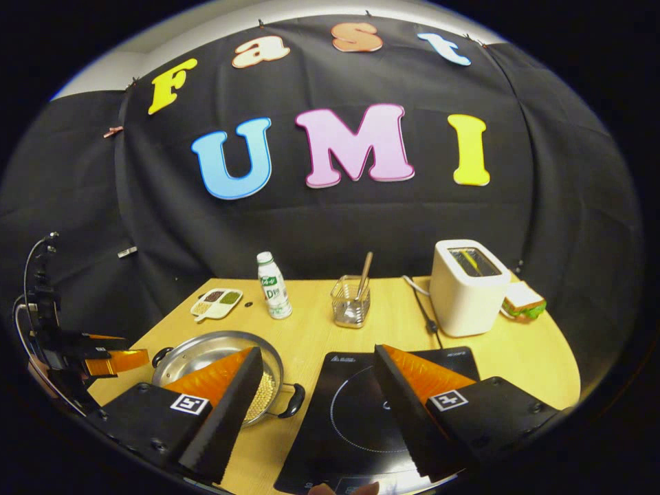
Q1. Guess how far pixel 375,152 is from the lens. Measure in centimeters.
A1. 71.2

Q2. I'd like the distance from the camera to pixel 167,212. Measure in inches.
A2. 28.3

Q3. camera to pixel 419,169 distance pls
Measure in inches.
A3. 28.1

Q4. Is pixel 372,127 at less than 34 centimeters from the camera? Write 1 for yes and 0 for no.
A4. 0

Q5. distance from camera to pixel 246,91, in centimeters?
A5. 60.7

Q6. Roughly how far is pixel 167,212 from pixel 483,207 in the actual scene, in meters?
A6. 1.278

